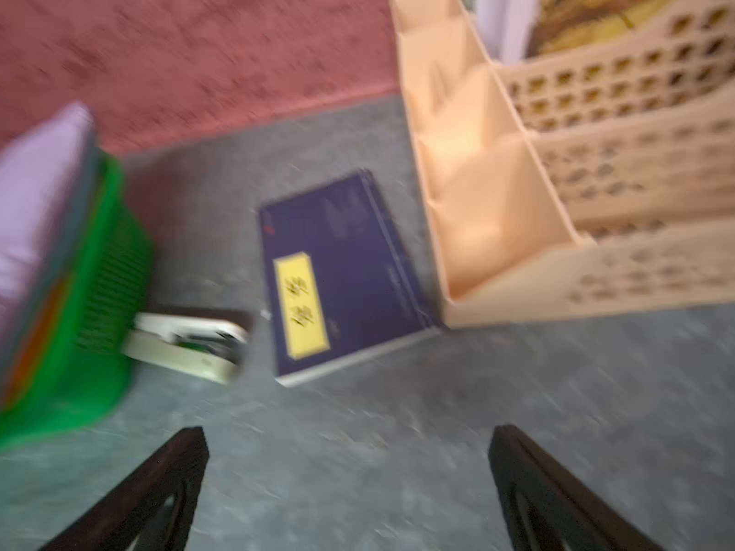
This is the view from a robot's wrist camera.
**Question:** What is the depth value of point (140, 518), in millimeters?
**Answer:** 66 millimeters

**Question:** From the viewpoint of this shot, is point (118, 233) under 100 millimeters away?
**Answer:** no

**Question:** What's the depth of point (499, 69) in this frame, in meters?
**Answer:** 0.250 meters

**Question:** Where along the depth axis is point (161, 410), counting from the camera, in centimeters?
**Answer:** 25.3 centimeters

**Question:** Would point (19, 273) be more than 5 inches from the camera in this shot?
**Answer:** yes

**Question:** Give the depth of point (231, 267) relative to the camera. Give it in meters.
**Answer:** 0.317 meters

